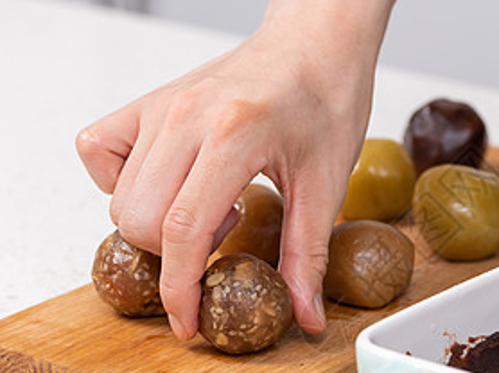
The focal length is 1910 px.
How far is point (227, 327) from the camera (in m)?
0.807
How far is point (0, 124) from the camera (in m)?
1.189
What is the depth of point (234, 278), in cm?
81.1
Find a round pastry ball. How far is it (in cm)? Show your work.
Position in the image: (243, 303)
Endpoints: (236, 253), (250, 350)
Span in pixels = √((250 − 236)² + (350 − 253)²) = 98 px
True span ≈ 4.2 cm
Depth = focal length × true span / span in pixels = 1910 × 4.2 / 98 = 81.9 cm
